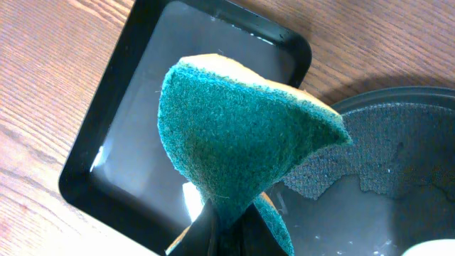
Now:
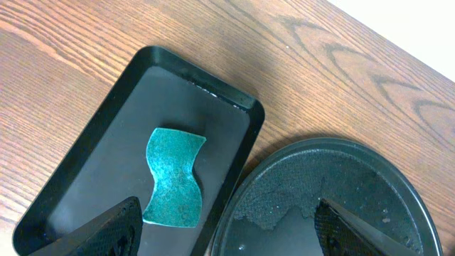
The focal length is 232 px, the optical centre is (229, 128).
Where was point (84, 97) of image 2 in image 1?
[106, 47]
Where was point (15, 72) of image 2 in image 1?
[45, 27]
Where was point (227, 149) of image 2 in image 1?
hidden
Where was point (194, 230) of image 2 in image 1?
hidden
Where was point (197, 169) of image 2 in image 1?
hidden
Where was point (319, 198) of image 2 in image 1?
[389, 170]
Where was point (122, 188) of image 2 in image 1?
[150, 144]
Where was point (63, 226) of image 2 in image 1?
[104, 175]
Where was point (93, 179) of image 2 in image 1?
[123, 134]
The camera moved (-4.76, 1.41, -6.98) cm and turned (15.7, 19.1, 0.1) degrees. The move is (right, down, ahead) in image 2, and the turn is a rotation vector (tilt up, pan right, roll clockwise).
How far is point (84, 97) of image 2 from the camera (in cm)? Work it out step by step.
Match in image 1: (106, 47)
Lens distortion: small
Corrected for the turn = (106, 47) rotated by (-15.7, -19.1, -0.1) degrees = (-6, 102)
Shift in x = -6 - 84 = -90 px
Pixels from centre = -6 - 229 = -235 px
Depth = (focal length * move right - pixels from centre * move ahead) / shift = (232 * (-4.76) - (-235) * (-6.98)) / (-90) = (-1104.32 - 1640.3) / (-90) = -2744.62 / (-90) = 30.5 cm
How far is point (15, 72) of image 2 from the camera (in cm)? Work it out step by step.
Match in image 1: (45, 27)
Lens distortion: small
Corrected for the turn = (45, 27) rotated by (-15.7, -19.1, -0.1) degrees = (-101, 71)
Shift in x = -101 - 15 = -116 px
Pixels from centre = -101 - 229 = -330 px
Depth = (focal length * move right - pixels from centre * move ahead) / shift = (232 * (-4.76) - (-330) * (-6.98)) / (-116) = (-1104.32 - 2303.4) / (-116) = -3407.72 / (-116) = 29.4 cm
